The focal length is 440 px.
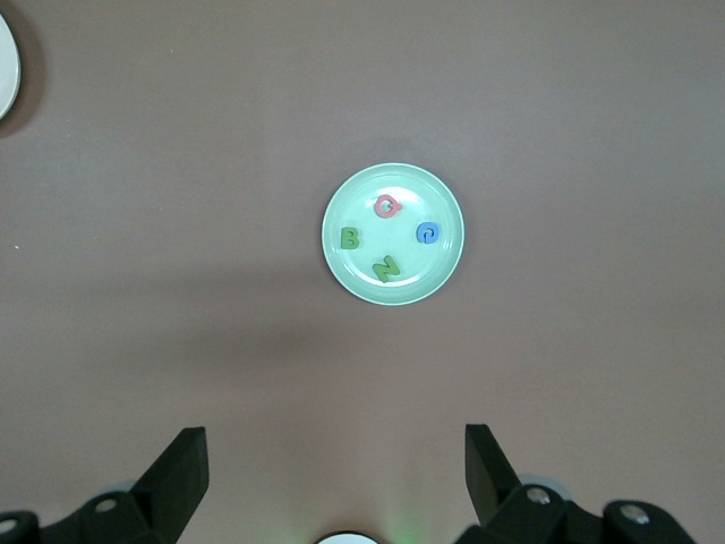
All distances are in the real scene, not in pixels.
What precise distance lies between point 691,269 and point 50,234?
941 mm

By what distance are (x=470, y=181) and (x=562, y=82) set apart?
0.605 ft

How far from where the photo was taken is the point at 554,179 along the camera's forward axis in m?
0.625

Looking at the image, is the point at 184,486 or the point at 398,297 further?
the point at 398,297

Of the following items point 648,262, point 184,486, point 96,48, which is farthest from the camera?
point 648,262

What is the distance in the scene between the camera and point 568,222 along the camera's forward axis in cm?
63.6

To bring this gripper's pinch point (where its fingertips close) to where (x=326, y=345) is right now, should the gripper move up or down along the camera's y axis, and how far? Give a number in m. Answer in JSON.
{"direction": "down", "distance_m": 0.047}

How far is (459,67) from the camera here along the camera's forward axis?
596mm

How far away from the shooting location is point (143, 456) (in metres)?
0.680

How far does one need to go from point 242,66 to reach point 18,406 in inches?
23.88

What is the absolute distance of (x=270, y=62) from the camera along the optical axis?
588mm

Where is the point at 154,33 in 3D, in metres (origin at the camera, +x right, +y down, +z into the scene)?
(-0.280, -0.320, 0.577)

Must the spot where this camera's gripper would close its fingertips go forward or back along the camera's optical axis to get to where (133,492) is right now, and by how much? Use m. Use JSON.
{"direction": "back", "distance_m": 0.049}

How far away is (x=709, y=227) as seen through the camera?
2.113ft

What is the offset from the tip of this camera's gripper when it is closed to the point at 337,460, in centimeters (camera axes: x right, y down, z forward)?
(-3.3, 23.5, 52.6)

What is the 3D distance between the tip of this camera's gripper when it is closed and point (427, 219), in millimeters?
493

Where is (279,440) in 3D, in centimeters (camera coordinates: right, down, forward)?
(-13.4, 25.9, 68.1)

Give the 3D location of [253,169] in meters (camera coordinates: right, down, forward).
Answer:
(-0.156, -0.146, 0.612)

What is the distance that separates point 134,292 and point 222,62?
34.7 centimetres

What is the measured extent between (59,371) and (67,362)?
20mm

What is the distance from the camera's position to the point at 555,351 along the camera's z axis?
2.196 ft

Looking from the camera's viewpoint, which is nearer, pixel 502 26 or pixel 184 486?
pixel 184 486

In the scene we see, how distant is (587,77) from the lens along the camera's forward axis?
0.603m

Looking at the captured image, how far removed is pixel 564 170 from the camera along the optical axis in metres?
0.624

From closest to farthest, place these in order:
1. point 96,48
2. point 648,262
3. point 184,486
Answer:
point 184,486 < point 96,48 < point 648,262

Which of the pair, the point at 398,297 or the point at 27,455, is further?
the point at 27,455

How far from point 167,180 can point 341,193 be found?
245 mm
